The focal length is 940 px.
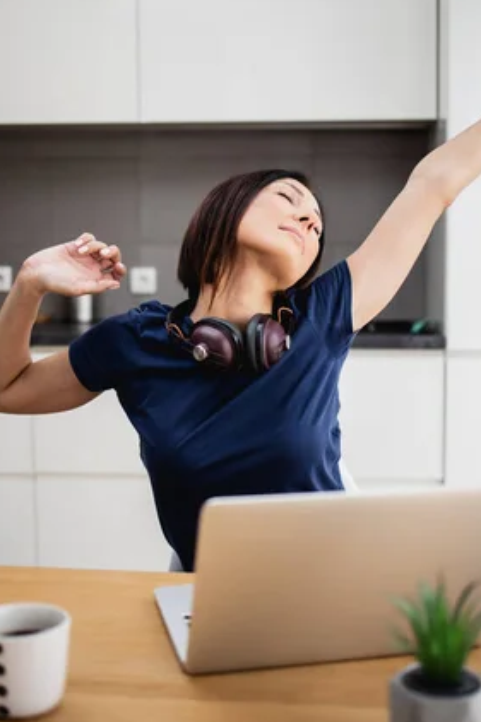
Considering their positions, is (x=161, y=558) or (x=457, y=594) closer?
(x=457, y=594)

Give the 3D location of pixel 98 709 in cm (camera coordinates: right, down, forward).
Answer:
(-13, 31, 85)

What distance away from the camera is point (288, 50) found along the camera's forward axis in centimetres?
283

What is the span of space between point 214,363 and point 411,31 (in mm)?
1903

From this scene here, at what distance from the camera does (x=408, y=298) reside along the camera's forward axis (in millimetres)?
3270

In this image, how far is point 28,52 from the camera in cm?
290

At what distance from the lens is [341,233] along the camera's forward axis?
130 inches

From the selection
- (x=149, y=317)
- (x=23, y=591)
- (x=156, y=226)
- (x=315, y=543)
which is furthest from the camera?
(x=156, y=226)

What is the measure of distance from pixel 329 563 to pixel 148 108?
228cm

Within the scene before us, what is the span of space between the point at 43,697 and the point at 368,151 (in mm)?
2700

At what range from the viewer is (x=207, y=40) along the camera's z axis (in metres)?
2.85

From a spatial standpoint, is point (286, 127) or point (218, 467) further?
point (286, 127)

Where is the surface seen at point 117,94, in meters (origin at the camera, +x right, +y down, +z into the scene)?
(-0.38, -0.82, 2.90)

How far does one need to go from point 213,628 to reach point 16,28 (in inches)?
97.3

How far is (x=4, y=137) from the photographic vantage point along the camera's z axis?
3350mm

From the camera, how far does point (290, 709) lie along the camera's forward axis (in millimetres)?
849

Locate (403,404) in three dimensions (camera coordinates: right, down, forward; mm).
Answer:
(474, 127, 2752)

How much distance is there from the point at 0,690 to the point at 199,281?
74 centimetres

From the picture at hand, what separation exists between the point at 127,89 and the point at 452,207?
1056mm

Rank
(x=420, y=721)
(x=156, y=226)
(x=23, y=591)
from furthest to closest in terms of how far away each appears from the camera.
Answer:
(x=156, y=226), (x=23, y=591), (x=420, y=721)

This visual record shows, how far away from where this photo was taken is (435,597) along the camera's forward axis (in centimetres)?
70

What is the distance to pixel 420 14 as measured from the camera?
278 cm
